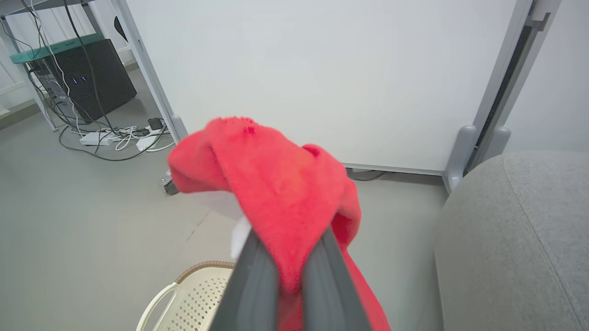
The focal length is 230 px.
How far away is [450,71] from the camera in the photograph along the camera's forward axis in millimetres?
510

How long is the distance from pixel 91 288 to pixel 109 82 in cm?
171.3

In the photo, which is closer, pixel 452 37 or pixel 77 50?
pixel 452 37

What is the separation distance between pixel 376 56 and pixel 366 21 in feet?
0.266

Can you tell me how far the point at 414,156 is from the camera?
0.675m

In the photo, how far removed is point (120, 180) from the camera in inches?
36.97

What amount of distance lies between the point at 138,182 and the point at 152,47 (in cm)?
54.2

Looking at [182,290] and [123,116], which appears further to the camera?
[123,116]

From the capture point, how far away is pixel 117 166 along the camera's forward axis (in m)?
1.034

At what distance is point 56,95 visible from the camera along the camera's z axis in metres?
1.349

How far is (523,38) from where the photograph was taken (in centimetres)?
43.4

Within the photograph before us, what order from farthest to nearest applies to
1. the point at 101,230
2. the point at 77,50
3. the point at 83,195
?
the point at 77,50 > the point at 83,195 > the point at 101,230

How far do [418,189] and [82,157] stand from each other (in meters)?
1.579

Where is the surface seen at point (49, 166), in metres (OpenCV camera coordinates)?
(-1.276, 0.017, 1.108)

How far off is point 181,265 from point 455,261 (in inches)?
24.98

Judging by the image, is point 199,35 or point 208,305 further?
point 199,35

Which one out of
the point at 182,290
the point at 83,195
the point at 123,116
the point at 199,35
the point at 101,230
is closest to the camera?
the point at 182,290

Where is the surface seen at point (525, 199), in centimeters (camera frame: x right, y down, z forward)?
(28.9, 4.6, 26.5)

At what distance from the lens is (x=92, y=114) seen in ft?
4.932

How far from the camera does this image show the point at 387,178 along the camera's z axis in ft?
2.592

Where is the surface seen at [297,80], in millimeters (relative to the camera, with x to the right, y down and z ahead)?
(11, -230, 626)

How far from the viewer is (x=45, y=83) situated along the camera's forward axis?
1313 mm

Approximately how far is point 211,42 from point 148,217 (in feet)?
1.990
